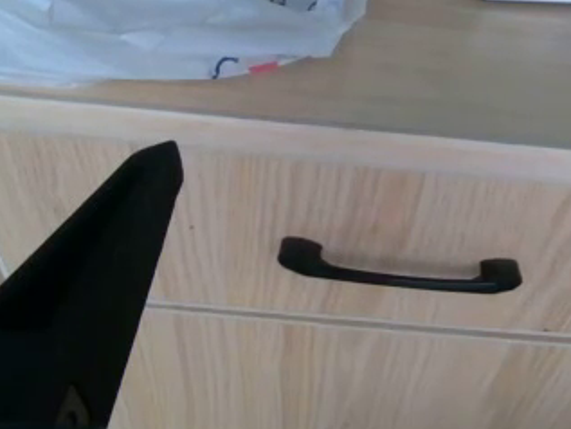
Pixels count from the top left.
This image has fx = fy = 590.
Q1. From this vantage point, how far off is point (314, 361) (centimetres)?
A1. The depth is 36.9 cm.

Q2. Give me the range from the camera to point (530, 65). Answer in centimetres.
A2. Its depth is about 28.6 cm.

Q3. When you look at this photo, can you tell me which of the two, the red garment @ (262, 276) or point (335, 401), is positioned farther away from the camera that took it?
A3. I'd need a view that shows the red garment, and this one doesn't.

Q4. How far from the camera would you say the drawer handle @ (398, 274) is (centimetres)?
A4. 29.6 cm.

